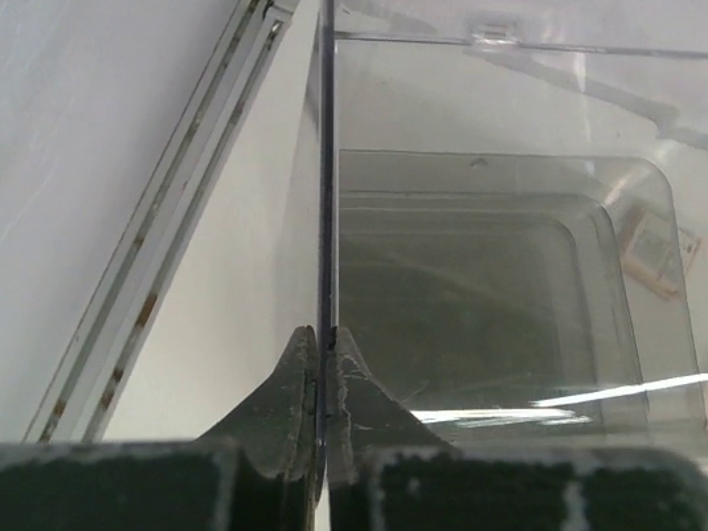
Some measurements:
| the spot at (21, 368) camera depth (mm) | 406 |
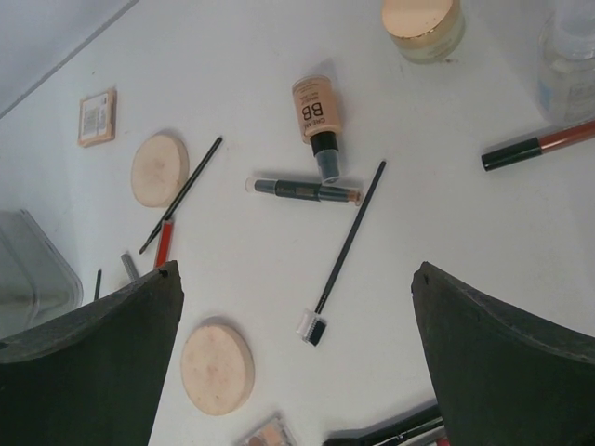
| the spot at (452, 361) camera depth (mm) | 110 |
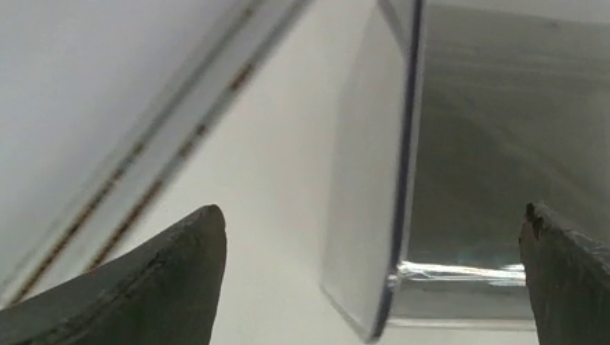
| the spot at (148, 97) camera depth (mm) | 527 |
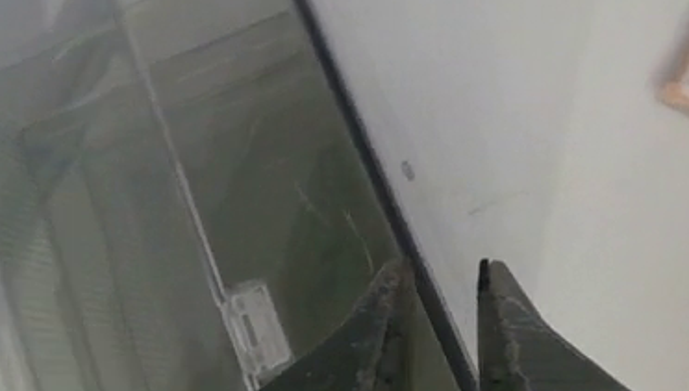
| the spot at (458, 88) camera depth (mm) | 501 |
